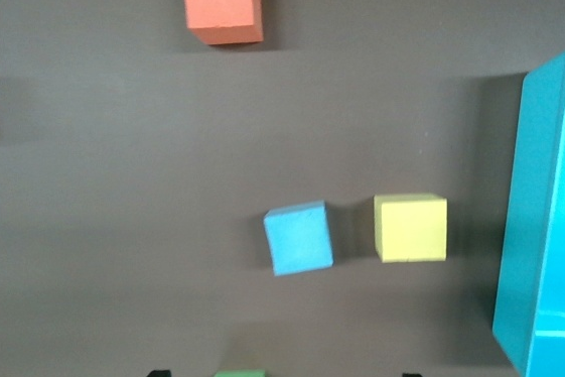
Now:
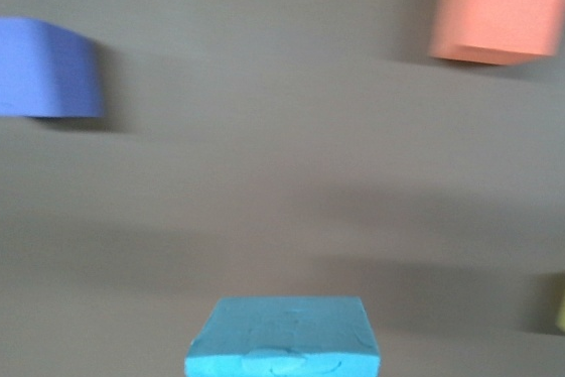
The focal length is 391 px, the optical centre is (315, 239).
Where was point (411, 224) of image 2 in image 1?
[223, 178]
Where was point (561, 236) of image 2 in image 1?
[349, 170]
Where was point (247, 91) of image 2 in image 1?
[73, 93]
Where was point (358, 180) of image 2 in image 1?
[172, 150]
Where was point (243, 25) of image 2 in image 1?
[59, 45]
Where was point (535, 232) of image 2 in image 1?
[326, 170]
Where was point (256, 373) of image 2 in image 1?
out of view
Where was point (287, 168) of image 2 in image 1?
[116, 149]
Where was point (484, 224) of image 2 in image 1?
[282, 169]
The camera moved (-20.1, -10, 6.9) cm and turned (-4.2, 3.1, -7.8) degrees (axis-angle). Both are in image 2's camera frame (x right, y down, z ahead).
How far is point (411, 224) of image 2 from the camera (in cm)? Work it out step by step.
In image 1: (223, 178)
Lens distortion: small
Without the rotation = (223, 178) rotated by (4.2, -3.1, 7.8) degrees = (210, 133)
Parallax in x = 210 - 411 = -201 px
Pixels from centre = 210 - 315 = -105 px
Depth = (focal length × move right - pixels from centre × move ahead) / parallax = (391 × (-20.1) - (-105) × 6.9) / (-201) = (-7859.1 - (-724.5)) / (-201) = -7134.6 / (-201) = 35.5 cm
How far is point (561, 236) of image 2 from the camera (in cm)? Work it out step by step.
In image 1: (349, 170)
Lens distortion: small
Without the rotation = (349, 170) rotated by (4.2, -3.1, 7.8) degrees = (339, 144)
Parallax in x = 339 - 561 = -222 px
Pixels from centre = 339 - 315 = 24 px
Depth = (focal length × move right - pixels from centre × move ahead) / parallax = (391 × (-20.1) - 24 × 6.9) / (-222) = (-7859.1 - 165.6) / (-222) = -8024.7 / (-222) = 36.1 cm
